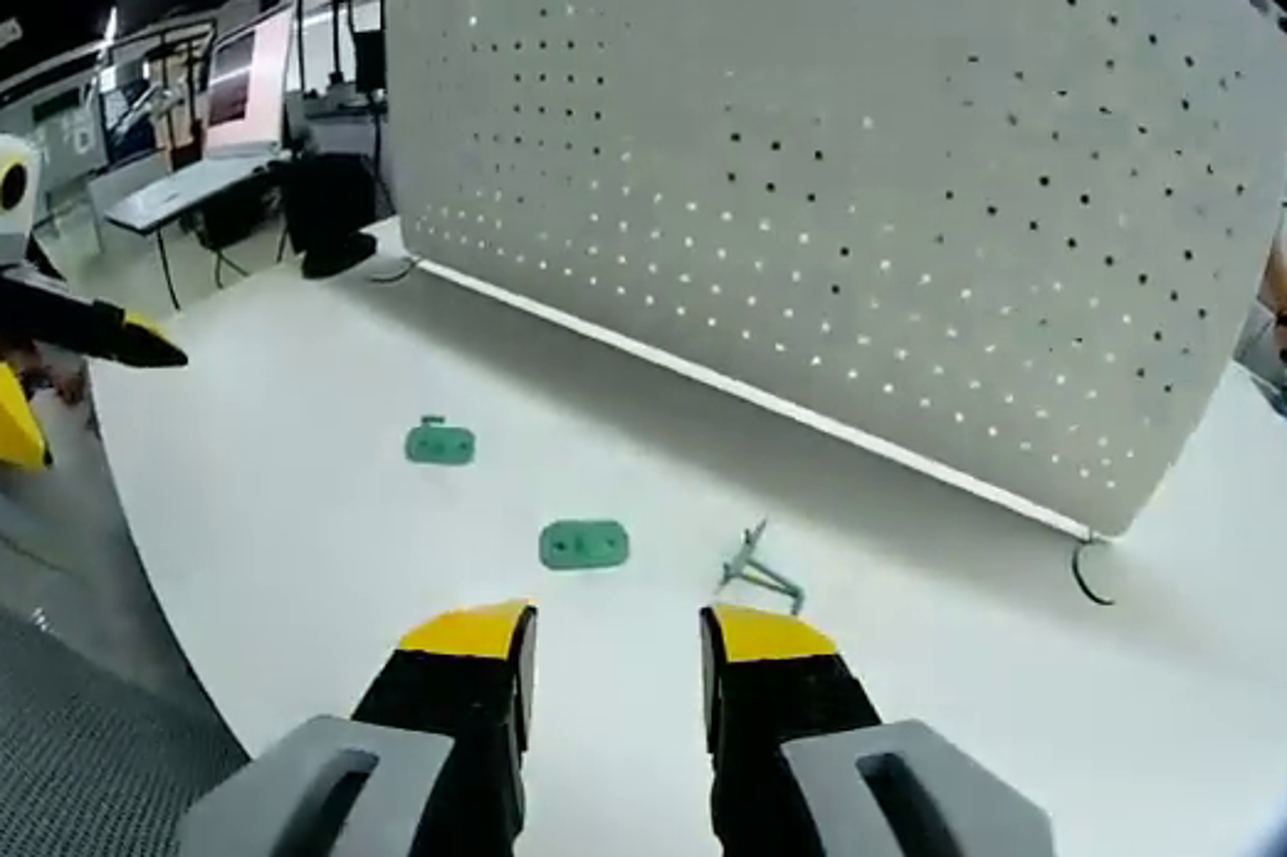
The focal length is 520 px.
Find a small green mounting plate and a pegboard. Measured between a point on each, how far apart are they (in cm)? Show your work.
Small green mounting plate: pixel (569, 544), depth ≈ 25.0 cm
Pegboard: pixel (927, 169), depth ≈ 22.8 cm
Difference across the image ≈ 27.1 cm
Depth difference = 25.0 - 22.8 = 2.2 cm
Total distance = √(difference across the image² + depth difference²) = √(27.1² + 2.2²) = 27.2 cm
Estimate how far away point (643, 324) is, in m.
0.396
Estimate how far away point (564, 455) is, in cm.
31.4
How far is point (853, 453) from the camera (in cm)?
32.0
